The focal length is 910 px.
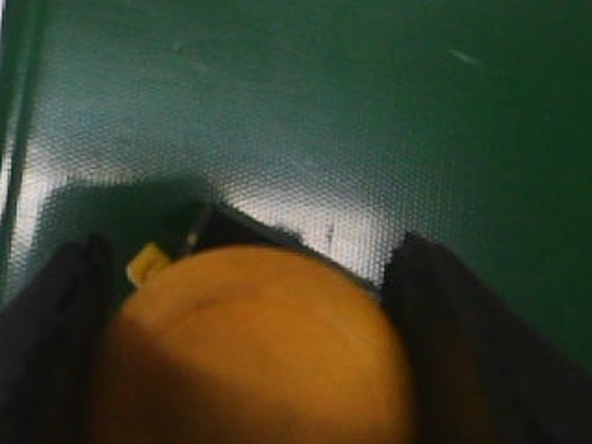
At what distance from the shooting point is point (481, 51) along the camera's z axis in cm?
18.6

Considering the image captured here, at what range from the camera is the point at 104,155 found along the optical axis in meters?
0.175

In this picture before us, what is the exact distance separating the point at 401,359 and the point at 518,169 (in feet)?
0.271

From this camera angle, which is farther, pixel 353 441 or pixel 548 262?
pixel 548 262

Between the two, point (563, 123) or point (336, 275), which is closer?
point (336, 275)

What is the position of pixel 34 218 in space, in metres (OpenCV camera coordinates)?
(-0.050, -0.001, 0.174)

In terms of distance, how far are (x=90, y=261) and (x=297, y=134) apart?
72 millimetres

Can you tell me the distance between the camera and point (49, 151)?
174mm

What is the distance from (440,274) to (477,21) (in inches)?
3.47

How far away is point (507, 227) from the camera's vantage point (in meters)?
0.187

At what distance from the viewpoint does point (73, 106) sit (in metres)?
0.175

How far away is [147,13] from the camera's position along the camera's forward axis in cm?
17.6

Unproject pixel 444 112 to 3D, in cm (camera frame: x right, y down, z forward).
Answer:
(3.0, -2.2, 18.5)

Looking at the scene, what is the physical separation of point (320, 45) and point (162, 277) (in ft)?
0.265

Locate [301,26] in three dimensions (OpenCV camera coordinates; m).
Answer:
(0.001, -0.039, 0.181)

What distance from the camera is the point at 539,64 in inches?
7.40

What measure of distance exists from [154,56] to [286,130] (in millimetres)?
30

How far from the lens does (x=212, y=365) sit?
0.361ft

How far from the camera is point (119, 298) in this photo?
0.176 metres

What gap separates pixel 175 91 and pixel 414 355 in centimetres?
8.2

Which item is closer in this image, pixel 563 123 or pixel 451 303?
pixel 451 303
